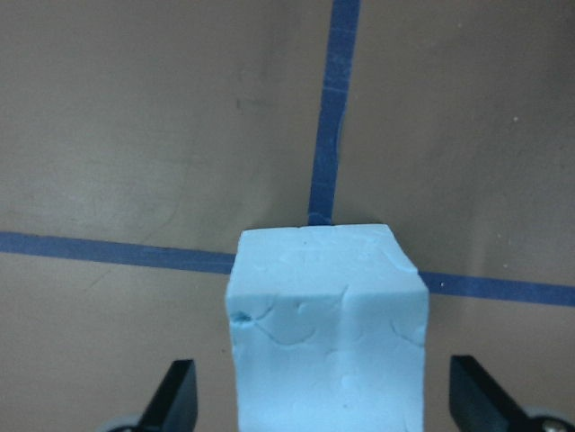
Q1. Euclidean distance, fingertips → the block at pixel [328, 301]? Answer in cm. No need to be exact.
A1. Roughly 5 centimetres

